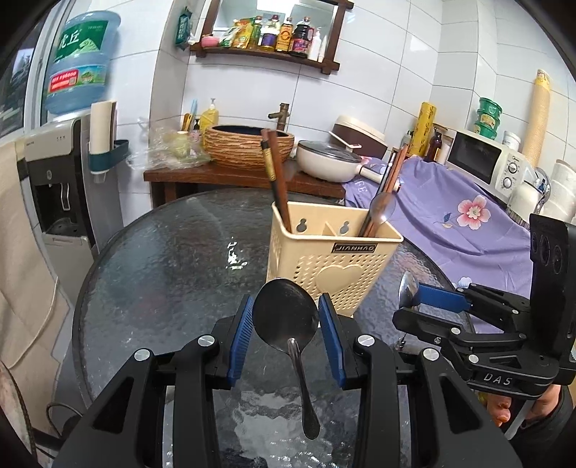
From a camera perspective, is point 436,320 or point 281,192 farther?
point 281,192

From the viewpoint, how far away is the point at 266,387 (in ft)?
0.698

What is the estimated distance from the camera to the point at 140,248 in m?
0.356

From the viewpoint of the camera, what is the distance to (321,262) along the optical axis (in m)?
0.217

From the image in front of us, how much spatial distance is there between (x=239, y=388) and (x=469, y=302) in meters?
0.249

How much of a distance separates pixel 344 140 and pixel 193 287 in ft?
3.171

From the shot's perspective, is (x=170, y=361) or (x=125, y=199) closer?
(x=170, y=361)

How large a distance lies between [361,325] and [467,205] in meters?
0.817

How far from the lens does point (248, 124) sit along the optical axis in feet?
3.463

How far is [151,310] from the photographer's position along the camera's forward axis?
261 millimetres

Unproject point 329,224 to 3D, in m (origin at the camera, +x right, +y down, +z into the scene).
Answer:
(0.052, -0.023, 0.275)

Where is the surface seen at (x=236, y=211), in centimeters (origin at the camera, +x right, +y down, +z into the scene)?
(-12.7, -7.7, 53.9)

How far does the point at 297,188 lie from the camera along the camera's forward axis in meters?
0.816

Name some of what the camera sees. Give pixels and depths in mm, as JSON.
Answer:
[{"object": "steel spoon", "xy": [284, 316], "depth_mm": 114}]

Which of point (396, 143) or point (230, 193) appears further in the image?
point (396, 143)

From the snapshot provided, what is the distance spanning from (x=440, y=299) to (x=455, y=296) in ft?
0.048

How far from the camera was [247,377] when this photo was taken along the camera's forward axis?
220 mm

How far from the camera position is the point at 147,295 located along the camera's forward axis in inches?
10.96
